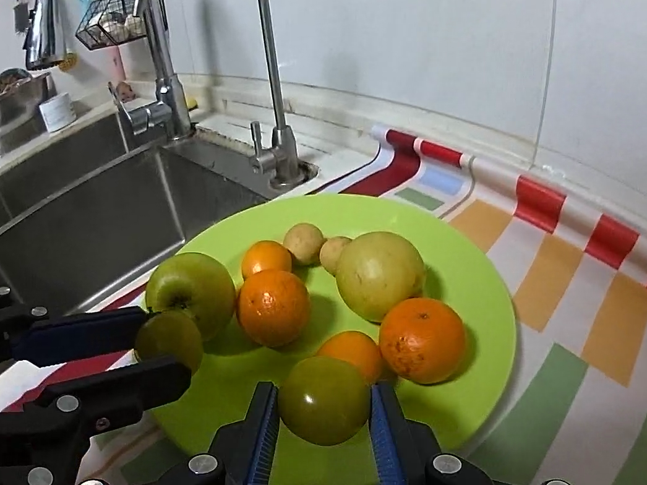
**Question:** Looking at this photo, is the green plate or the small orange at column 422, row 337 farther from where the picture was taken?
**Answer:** The green plate

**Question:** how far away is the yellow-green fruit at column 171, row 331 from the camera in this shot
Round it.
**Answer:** About 0.14 metres

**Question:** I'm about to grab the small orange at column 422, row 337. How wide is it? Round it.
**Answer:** About 0.04 metres

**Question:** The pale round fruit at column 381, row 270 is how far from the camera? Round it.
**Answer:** About 0.19 metres

